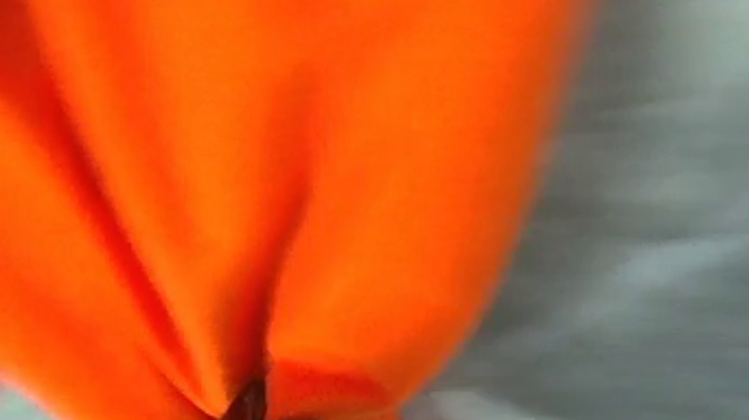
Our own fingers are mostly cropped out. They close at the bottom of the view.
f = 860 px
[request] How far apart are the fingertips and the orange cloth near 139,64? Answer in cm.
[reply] 6.1 cm
